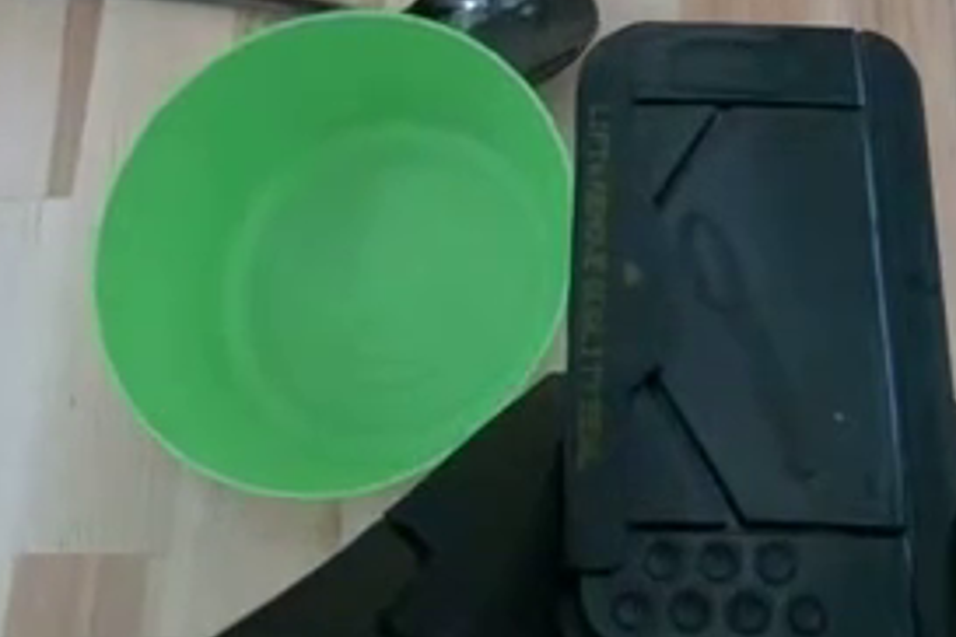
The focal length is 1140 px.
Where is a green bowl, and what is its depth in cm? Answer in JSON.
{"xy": [330, 257], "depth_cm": 31.1}
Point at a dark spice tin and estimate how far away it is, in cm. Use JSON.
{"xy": [751, 316], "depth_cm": 8.7}
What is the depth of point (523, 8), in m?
0.30
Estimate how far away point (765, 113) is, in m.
0.10
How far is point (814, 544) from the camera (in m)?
0.08
